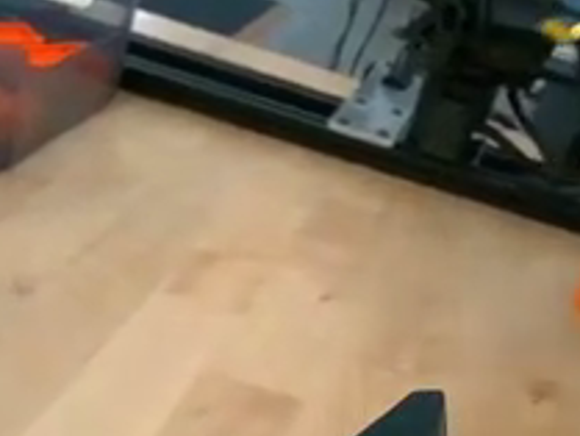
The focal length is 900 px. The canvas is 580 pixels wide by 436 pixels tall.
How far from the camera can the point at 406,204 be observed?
2.104 ft

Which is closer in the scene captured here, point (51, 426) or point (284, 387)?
point (51, 426)

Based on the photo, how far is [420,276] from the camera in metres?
0.557

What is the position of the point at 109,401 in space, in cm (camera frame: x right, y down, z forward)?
(-7.6, 8.1, 41.3)

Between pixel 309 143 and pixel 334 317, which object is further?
pixel 309 143

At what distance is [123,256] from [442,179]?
0.844 feet

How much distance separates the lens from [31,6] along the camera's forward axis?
70.8 cm

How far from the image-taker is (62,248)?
0.513 meters

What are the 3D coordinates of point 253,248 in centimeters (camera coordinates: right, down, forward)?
(-1.9, 1.9, 54.9)

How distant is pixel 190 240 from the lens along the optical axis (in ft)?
1.790

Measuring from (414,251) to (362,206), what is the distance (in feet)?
0.193

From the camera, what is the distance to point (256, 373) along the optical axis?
447 mm

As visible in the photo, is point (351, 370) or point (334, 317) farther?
point (334, 317)

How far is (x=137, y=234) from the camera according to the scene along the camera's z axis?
0.541m

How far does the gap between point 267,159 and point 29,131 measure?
0.159 meters

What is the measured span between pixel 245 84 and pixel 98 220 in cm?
22.4

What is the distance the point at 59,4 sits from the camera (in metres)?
0.704

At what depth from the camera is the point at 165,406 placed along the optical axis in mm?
414

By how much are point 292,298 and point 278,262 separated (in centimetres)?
3.7

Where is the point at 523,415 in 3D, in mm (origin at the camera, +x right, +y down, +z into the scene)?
(120, 102, 450)

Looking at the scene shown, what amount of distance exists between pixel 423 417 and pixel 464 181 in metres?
0.584

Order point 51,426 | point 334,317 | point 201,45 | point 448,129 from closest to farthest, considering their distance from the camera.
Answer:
point 51,426, point 334,317, point 448,129, point 201,45

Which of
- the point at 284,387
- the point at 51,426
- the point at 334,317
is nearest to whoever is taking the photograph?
the point at 51,426
